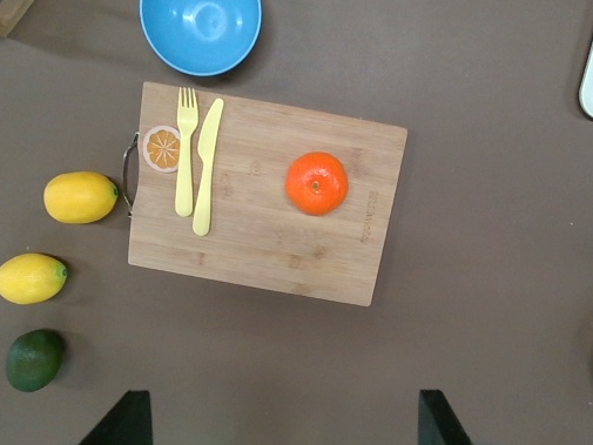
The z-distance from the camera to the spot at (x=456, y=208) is 58.5cm.
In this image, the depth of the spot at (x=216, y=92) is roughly 57.3cm.
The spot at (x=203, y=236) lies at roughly 59.9cm from the camera.
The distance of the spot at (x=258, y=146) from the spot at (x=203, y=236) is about 13.8cm.
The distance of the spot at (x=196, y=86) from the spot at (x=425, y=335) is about 44.8cm.
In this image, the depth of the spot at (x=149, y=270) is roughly 62.2cm.
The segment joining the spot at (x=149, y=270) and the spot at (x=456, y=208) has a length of 41.6cm.
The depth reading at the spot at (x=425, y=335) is 62.2cm.
